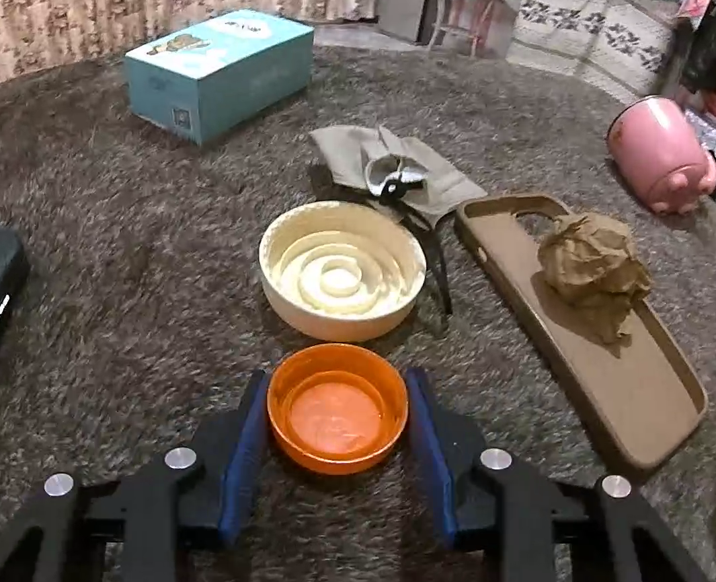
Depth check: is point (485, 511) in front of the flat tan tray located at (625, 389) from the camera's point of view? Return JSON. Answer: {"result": true}
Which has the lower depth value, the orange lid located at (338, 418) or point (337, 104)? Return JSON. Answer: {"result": "orange lid located at (338, 418)"}
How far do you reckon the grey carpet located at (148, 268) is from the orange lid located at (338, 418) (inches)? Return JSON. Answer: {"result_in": 3.9}
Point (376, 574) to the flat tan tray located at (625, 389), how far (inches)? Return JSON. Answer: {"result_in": 4.8}
